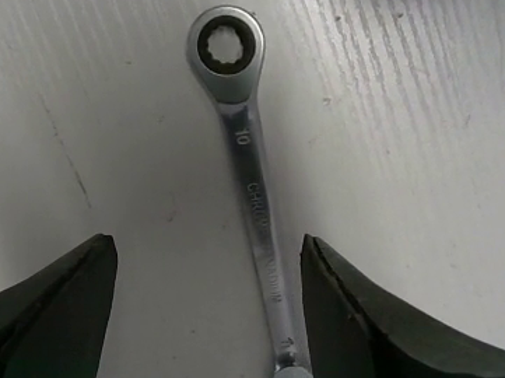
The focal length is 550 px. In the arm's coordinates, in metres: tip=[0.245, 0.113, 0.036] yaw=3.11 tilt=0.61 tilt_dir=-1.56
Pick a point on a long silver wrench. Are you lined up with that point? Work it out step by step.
Long silver wrench: at (231, 81)
Spot straight below the gripper: (212, 218)
Gap right in the image ≈ 0.006 m
Gap up in the image ≈ 0.043 m
Image right, in the arm's axes = (cos(yaw), sin(yaw)) = (cos(3.11), sin(3.11)) = (-1.000, 0.032)
Image up, in the arm's axes = (-sin(yaw), cos(yaw)) = (-0.032, -1.000)
Move = gap right · image right + gap up · image up = 0.006 · (-1.000, 0.032) + 0.043 · (-0.032, -1.000) = (-0.007, -0.043) m
Target = tip + move = (0.245, 0.113) + (-0.007, -0.043) = (0.238, 0.070) m
Length of the move = √((-0.007)² + (-0.043)²) = 0.044 m
Lined up (within 0.02 m)? 0.044 ≥ 0.02, so no
